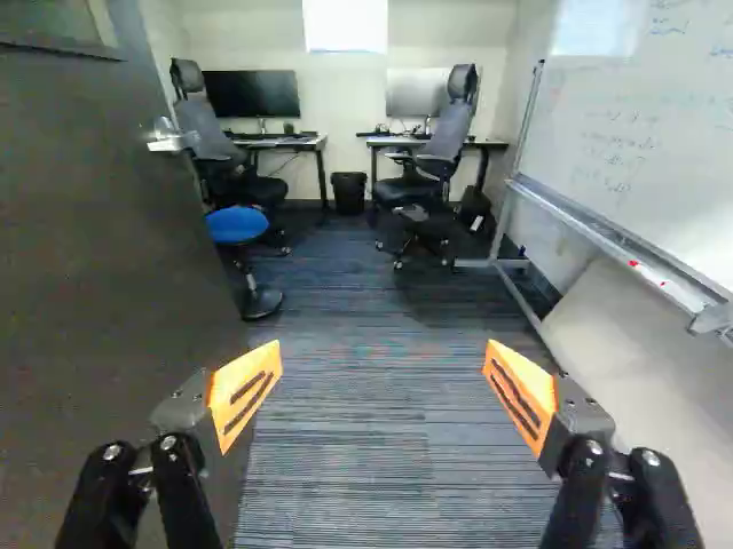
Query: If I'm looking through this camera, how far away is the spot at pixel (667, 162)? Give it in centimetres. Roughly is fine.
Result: 74 cm
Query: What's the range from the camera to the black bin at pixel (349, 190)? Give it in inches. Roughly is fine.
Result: 113 in
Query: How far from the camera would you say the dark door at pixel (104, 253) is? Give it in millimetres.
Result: 441 mm
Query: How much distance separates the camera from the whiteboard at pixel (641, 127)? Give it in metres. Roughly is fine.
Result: 0.81 m
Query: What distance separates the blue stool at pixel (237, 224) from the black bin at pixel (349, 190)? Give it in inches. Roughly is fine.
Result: 70 in
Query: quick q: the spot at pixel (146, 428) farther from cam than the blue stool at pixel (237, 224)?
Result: no
